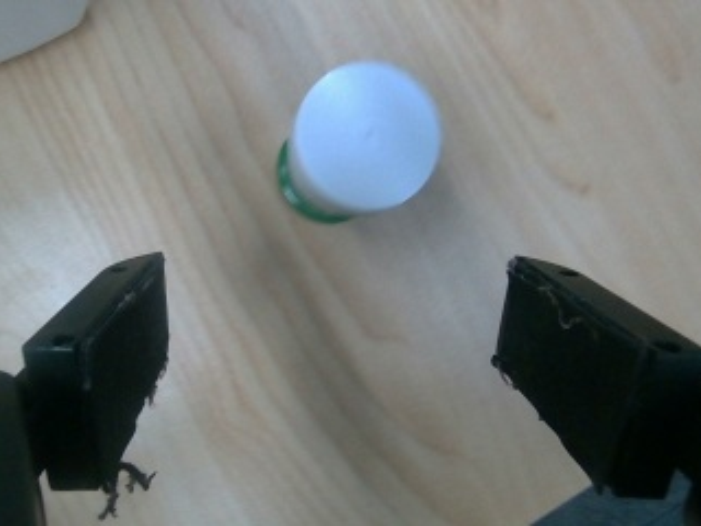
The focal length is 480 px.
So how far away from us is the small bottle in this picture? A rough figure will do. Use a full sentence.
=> Seen from the camera, the small bottle lies at a depth of 129 millimetres.
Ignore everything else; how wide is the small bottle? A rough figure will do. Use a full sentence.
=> The small bottle has a width of 39 millimetres.
